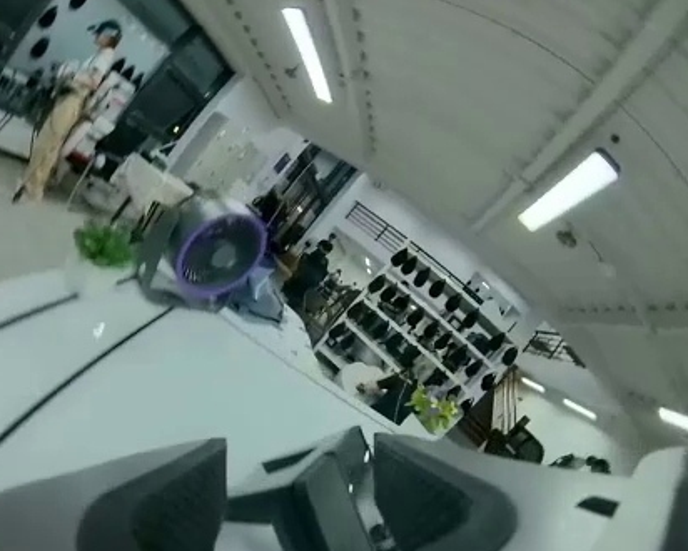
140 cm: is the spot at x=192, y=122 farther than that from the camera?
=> Yes.
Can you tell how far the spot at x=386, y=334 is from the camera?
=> I'd say 315.3 cm.
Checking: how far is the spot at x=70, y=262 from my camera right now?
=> The depth is 18.4 cm.
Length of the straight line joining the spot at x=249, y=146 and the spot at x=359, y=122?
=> The distance is about 177.6 cm.
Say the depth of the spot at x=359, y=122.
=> Roughly 318.5 cm.
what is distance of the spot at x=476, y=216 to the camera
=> Its depth is about 339.4 cm.
